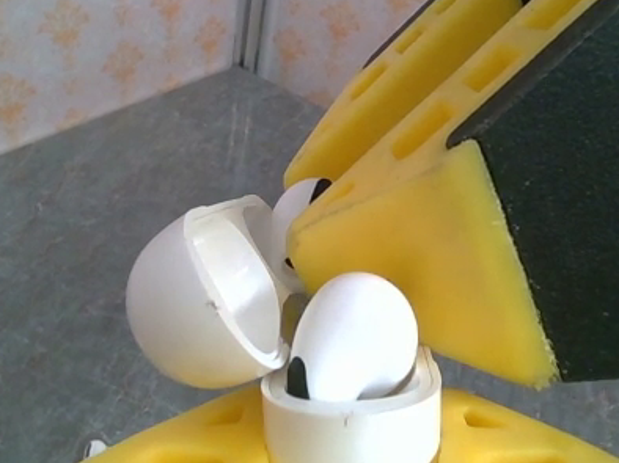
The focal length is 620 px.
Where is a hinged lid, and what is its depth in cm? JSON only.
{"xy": [201, 295], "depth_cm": 6.4}
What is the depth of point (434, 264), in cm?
7.8
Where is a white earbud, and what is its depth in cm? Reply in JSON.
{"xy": [352, 331], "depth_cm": 7.0}
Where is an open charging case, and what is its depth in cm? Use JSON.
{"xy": [352, 460], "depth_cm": 6.3}
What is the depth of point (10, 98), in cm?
59.9
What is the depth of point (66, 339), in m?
0.434
